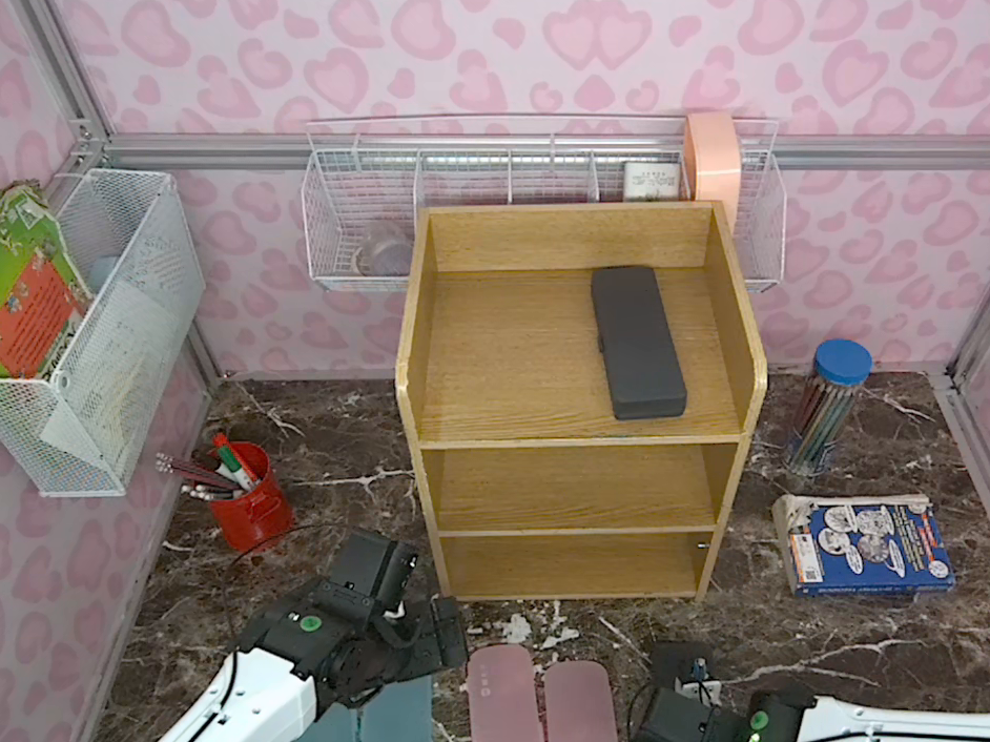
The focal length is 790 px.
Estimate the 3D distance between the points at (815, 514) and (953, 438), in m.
0.29
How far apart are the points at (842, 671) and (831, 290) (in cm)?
55.2
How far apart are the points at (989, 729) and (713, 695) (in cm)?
31.0
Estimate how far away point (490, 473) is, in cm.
90.1
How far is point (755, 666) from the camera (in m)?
0.93
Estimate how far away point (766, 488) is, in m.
1.10
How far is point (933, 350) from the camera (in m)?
1.26
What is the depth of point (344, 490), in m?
1.10
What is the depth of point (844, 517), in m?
1.03
